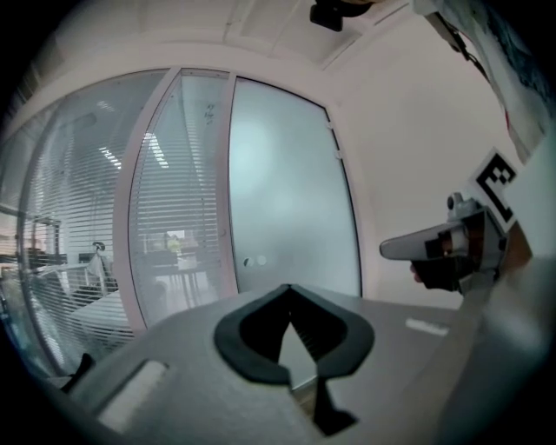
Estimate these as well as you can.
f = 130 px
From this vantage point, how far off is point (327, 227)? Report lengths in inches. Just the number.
29.5
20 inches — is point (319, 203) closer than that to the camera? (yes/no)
No.
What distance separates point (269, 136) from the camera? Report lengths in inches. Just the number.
26.6
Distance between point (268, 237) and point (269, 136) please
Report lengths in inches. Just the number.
22.5
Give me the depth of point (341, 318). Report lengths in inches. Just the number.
2.2
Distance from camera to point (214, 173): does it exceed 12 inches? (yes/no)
Yes.
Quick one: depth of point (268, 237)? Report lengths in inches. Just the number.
23.2
